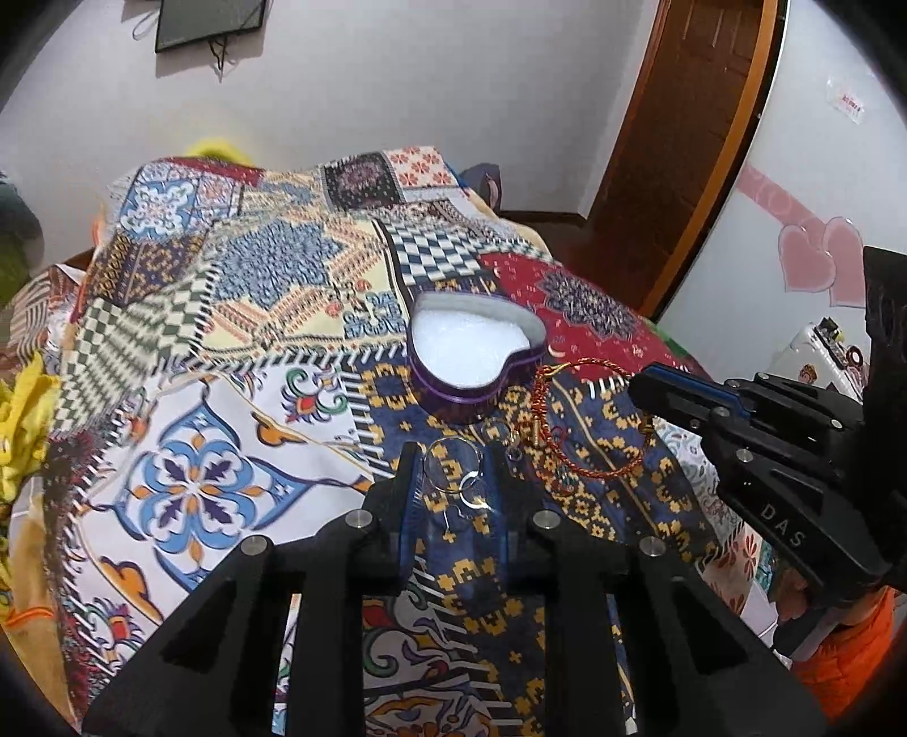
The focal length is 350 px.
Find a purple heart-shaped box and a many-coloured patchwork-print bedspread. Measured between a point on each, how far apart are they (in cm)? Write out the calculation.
Purple heart-shaped box: pixel (458, 405), depth ≈ 20.5 cm
Many-coloured patchwork-print bedspread: pixel (237, 395), depth ≈ 18.6 cm
Offset across the image ≈ 13.7 cm
Depth offset = 20.5 - 18.6 = 1.9 cm
Total distance = sqrt(offset across the image^2 + depth offset^2) = sqrt(13.7^2 + 1.9^2) = 13.8 cm
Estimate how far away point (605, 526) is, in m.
0.170
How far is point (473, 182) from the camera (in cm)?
133.6
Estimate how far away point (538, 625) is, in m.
0.128
